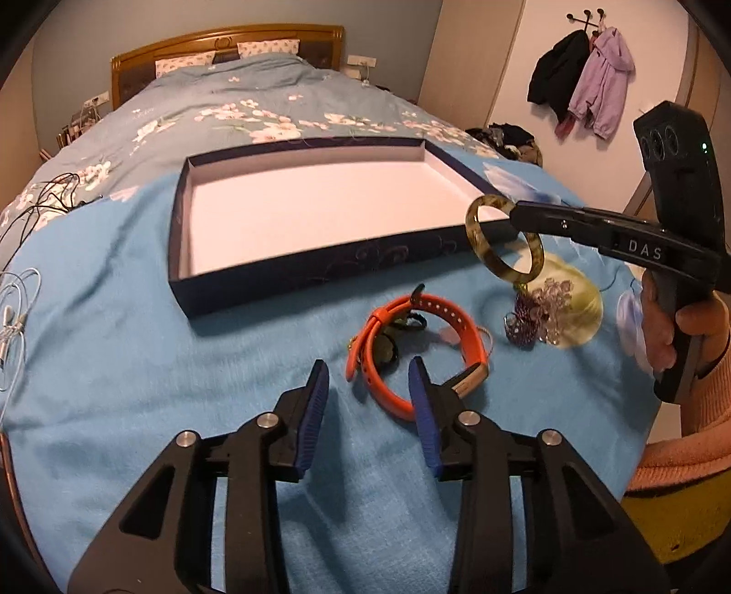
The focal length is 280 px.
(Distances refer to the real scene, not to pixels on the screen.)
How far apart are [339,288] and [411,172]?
21.2cm

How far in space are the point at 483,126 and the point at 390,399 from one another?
7.288 ft

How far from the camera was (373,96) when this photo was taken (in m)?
1.039

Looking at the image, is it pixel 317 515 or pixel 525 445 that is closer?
pixel 525 445

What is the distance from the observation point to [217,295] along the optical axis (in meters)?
0.140

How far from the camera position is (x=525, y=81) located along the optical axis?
1.228 m

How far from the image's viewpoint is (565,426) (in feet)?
0.439

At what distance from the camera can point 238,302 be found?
0.153m

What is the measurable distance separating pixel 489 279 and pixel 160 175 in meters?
0.495

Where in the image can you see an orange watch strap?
[379,338]

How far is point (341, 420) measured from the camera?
0.123 m

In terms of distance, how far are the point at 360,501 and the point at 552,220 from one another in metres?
0.186

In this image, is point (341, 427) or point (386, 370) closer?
point (341, 427)

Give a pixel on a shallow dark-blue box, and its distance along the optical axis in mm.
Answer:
[293,283], 163 mm

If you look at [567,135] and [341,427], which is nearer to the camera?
[341,427]

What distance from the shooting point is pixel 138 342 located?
12.2cm

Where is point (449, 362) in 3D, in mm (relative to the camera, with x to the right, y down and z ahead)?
(47, 39, 156)

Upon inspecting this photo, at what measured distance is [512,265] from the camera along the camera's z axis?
23.0 centimetres

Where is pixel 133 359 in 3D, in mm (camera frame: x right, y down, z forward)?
(-133, 37, 115)
